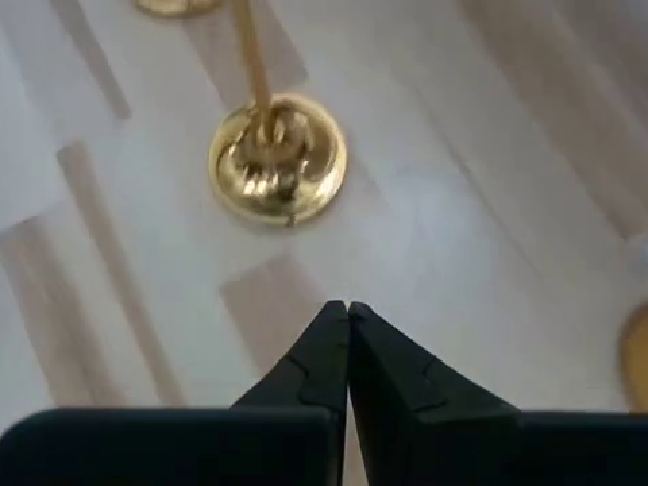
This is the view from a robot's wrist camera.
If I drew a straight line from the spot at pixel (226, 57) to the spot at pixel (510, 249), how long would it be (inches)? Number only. 6.8
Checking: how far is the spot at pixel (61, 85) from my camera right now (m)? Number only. 0.222
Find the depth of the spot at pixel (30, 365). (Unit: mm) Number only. 192
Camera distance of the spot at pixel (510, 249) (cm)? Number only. 20.7
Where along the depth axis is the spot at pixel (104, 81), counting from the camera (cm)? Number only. 22.3
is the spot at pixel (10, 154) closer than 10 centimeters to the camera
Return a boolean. False
